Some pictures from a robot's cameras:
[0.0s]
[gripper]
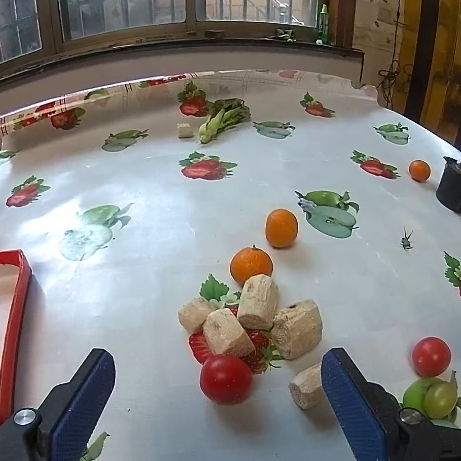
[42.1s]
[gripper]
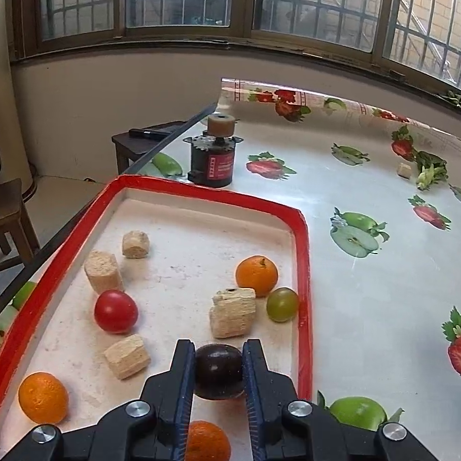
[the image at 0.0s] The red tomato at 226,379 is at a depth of 176 mm.
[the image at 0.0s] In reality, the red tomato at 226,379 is 33 mm wide.
